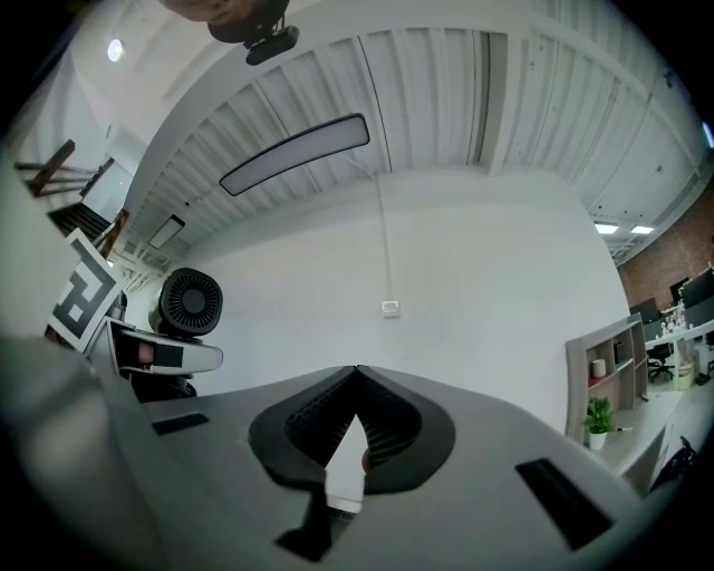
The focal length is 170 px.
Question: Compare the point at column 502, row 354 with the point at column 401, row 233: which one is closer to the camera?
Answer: point at column 502, row 354

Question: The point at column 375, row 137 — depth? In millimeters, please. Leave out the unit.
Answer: 1067

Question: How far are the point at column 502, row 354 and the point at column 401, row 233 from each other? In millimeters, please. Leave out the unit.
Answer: 921

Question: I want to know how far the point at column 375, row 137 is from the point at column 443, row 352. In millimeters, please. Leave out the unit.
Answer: 1537

